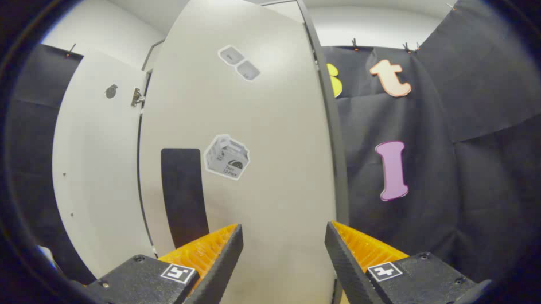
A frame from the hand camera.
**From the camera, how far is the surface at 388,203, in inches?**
Somewhere near 27 inches.

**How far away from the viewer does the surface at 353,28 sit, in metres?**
0.91 metres or so.

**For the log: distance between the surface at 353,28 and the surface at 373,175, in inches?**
About 45 inches.

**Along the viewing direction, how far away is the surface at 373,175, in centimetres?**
I'd say 72 centimetres.

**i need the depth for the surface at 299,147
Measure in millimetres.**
The depth is 261 millimetres.

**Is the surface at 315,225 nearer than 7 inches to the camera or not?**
No.

